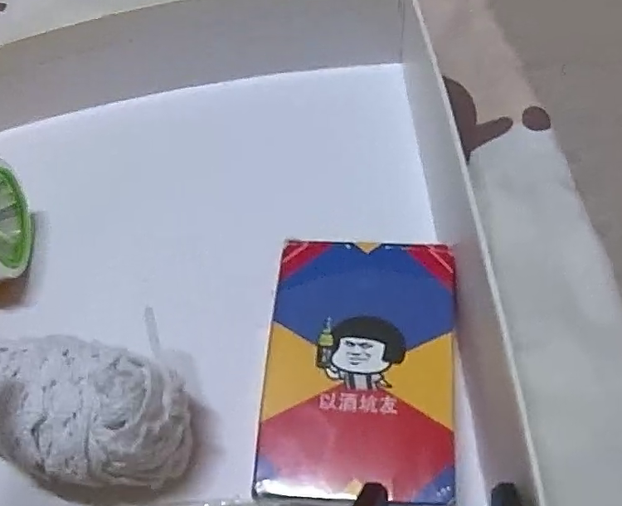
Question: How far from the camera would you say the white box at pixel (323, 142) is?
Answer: approximately 11 in

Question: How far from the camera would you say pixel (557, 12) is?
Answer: approximately 13 in

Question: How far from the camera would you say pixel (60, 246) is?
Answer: approximately 10 in

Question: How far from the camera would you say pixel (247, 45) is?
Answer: approximately 11 in

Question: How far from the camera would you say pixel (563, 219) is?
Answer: approximately 8 in

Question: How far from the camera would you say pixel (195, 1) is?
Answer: approximately 11 in

